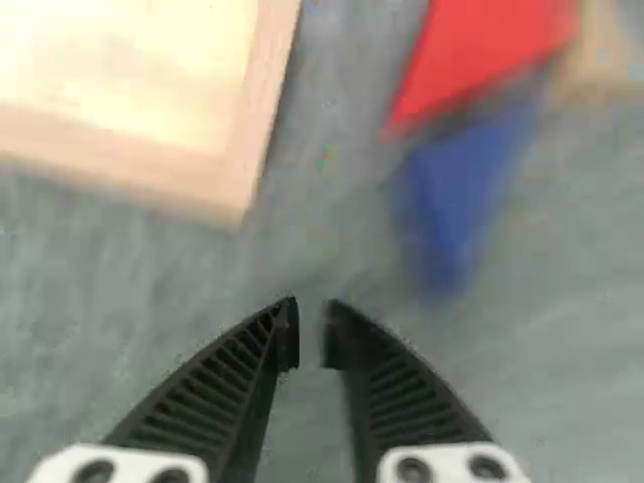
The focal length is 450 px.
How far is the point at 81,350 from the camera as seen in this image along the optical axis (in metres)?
0.16

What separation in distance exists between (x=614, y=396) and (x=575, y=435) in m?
0.03

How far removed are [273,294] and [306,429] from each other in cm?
6.0

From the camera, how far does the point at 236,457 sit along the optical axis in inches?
3.24

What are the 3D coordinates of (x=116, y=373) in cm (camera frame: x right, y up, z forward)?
(-7.9, -4.8, 16.7)

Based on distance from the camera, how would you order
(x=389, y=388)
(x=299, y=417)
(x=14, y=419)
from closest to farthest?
(x=389, y=388)
(x=14, y=419)
(x=299, y=417)

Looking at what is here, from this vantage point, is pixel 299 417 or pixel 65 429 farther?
pixel 299 417

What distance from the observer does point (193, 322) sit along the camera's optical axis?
18.1 centimetres

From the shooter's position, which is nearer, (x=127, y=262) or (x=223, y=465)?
(x=223, y=465)

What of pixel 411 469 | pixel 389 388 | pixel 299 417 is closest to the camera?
pixel 411 469

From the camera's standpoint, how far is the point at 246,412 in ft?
0.29

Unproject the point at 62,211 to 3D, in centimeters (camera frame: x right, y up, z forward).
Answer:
(-9.8, 1.1, 16.6)

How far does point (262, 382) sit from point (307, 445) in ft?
0.36

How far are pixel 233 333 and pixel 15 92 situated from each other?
12.9cm

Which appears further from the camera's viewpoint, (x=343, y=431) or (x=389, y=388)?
(x=343, y=431)

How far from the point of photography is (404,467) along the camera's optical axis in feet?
0.24

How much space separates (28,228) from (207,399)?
0.11 metres

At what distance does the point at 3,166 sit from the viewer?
0.16m

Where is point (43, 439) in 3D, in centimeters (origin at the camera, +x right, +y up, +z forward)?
(-9.8, -6.7, 15.4)

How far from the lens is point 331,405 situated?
0.20 m

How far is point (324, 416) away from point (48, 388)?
107 mm

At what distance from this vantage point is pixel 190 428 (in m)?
0.08

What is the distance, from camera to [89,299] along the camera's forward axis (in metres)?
0.17
